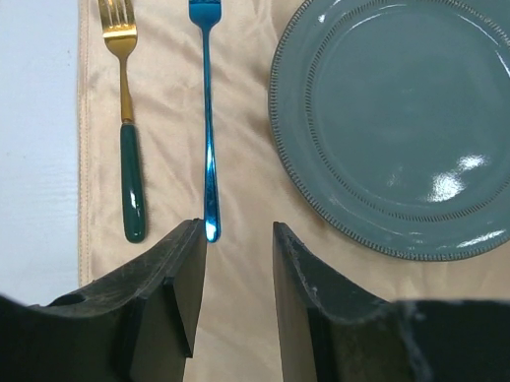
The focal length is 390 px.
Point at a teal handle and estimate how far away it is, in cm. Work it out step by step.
Location: (133, 203)
Edge pixels: (128, 123), (136, 243)
Size in pixels = sqrt((136 - 128)^2 + (243 - 123)^2) = 120 px
Actual size: about 8.2 cm
Depth = focal length * actual size / size in pixels = 390 * 8.2 / 120 = 26.6 cm
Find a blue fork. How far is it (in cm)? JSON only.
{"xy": [205, 9], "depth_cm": 28.0}
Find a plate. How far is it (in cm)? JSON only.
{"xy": [415, 92], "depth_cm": 27.8}
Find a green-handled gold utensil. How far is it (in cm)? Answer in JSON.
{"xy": [118, 24], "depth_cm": 27.5}
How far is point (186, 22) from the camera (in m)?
0.280
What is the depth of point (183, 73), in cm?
27.7
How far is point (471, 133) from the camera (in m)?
0.276
